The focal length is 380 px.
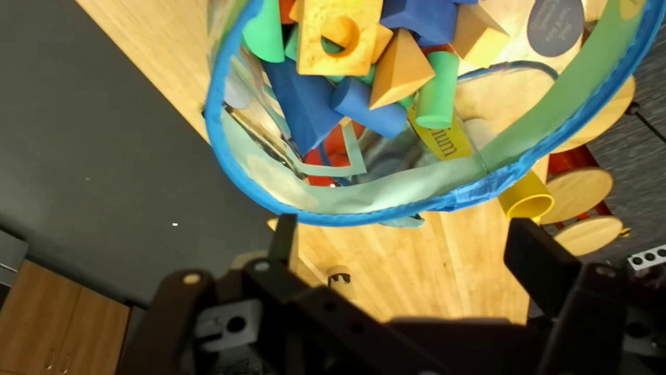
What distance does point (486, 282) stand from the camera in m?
1.281

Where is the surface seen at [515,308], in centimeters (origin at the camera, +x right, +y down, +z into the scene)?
(71.7, 47.5, 150.7)

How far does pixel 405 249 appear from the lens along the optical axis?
1.034 meters

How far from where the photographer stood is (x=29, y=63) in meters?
1.498

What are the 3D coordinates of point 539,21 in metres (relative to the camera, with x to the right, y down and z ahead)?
(0.178, -0.144, 0.330)

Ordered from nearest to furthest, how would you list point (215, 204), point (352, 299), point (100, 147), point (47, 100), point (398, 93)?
1. point (398, 93)
2. point (352, 299)
3. point (47, 100)
4. point (100, 147)
5. point (215, 204)

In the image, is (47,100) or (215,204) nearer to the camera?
(47,100)

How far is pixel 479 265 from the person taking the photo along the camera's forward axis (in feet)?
3.833

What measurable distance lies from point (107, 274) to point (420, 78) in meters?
2.983

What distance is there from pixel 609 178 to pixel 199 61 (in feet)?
5.305

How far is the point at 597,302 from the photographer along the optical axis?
0.093 metres

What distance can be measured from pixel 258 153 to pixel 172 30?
11.23 inches

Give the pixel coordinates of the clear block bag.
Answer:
(333,218)

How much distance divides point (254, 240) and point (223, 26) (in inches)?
100.49

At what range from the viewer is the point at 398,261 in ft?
3.553

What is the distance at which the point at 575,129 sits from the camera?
1.024ft

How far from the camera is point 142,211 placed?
226.5 centimetres

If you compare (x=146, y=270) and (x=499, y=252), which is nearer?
(x=499, y=252)
